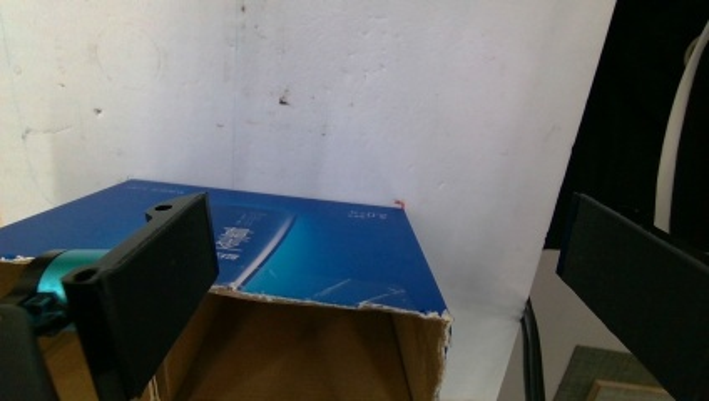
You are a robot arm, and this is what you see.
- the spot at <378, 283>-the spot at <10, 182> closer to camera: spot at <378, 283>
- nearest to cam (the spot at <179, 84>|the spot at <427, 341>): spot at <427, 341>
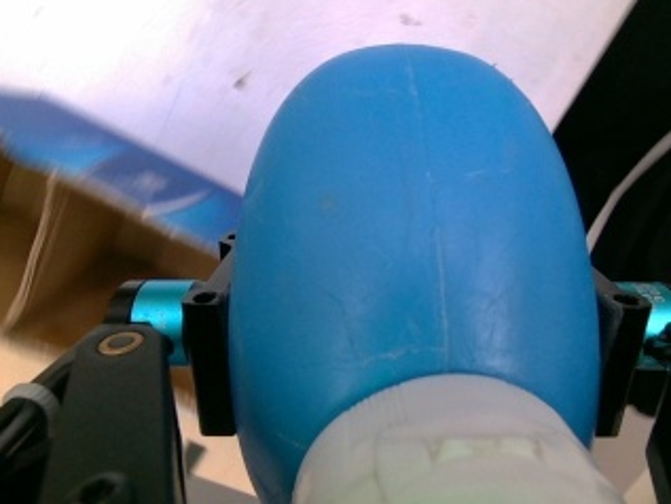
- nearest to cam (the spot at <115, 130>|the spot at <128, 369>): spot at <128, 369>
